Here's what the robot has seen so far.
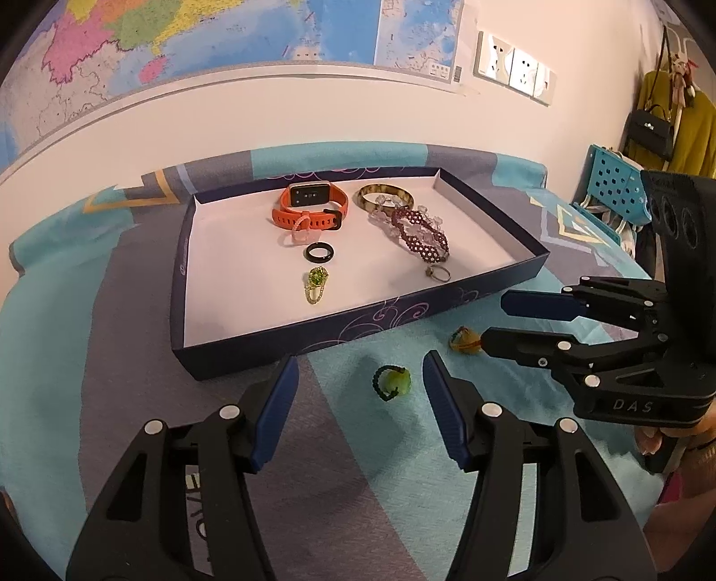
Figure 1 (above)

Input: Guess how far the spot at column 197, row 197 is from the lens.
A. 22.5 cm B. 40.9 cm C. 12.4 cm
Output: A
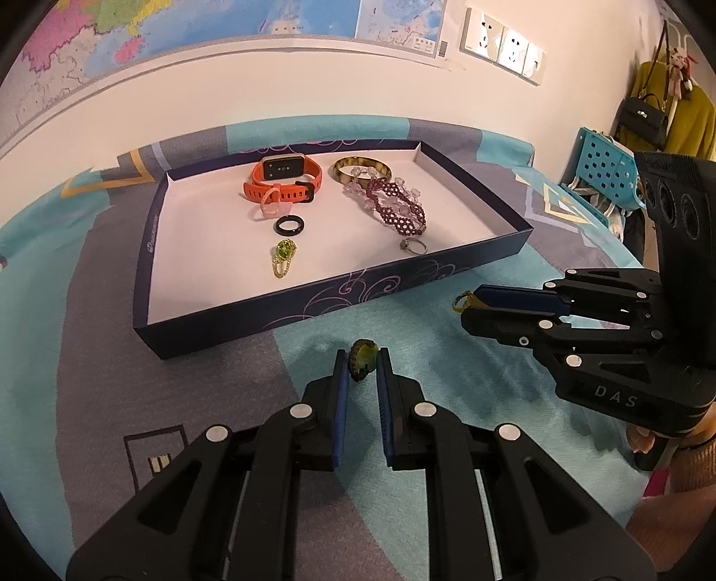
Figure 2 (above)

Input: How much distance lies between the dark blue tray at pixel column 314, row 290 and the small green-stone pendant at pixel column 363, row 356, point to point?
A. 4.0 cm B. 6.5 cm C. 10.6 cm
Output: A
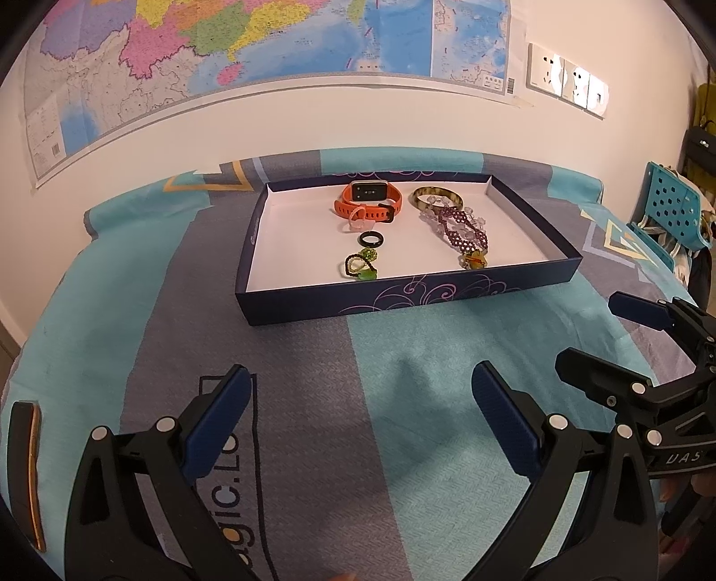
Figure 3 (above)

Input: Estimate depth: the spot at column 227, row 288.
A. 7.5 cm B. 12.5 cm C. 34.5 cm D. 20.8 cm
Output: D
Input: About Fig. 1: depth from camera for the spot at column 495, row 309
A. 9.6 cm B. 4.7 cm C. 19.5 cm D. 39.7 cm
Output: C
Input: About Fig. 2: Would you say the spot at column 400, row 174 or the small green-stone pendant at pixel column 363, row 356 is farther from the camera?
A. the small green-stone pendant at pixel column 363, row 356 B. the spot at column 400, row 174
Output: B
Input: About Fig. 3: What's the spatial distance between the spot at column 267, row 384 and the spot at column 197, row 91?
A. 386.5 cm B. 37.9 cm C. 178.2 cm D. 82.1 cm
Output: B
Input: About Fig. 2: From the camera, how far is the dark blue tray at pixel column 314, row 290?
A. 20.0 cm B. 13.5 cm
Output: B
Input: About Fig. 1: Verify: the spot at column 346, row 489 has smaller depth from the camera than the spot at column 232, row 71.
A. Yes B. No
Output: A
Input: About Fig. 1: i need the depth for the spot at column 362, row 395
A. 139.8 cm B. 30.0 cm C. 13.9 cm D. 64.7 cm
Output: C
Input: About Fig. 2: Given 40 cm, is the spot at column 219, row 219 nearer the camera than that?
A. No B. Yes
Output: B
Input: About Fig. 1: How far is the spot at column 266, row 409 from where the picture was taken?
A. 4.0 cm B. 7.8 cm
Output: B
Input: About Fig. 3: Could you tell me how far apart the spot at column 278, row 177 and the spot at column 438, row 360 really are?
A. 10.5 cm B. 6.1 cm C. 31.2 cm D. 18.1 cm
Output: C
